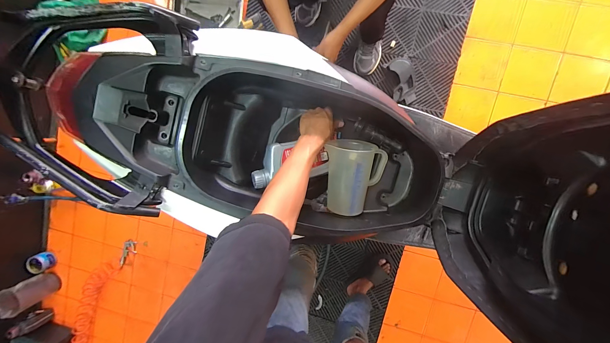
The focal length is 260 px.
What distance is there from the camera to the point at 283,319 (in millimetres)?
582

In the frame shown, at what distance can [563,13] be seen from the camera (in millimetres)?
1036

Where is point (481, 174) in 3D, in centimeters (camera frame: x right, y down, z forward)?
(41.7, 0.6, 61.0)

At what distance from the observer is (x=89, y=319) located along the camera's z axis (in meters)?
1.476

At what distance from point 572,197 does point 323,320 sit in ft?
3.854

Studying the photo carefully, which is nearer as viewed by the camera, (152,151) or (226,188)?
(152,151)

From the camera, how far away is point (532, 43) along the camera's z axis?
108.0 centimetres

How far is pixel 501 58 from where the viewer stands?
1081mm

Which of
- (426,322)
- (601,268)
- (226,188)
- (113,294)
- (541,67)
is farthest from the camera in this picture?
(113,294)

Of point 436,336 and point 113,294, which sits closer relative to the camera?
point 436,336

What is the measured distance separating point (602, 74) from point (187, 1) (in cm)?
179.7

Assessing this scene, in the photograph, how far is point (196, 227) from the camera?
1.967 ft

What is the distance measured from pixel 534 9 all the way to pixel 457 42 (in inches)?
11.80

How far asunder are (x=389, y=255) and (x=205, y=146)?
3.422ft

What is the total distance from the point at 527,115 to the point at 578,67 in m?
1.005

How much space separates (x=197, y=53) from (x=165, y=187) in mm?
267

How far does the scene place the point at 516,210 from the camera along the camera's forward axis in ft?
1.806

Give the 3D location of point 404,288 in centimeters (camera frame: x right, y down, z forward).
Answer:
(47.5, 56.0, 123.4)

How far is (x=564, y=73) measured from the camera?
1.067 metres

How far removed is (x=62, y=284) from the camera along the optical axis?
1.472 metres

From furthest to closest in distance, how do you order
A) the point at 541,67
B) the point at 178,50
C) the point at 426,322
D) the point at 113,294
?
the point at 113,294 → the point at 426,322 → the point at 541,67 → the point at 178,50

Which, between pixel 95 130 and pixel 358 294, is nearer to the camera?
pixel 95 130

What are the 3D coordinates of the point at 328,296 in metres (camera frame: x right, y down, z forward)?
(0.118, 0.629, 1.298)
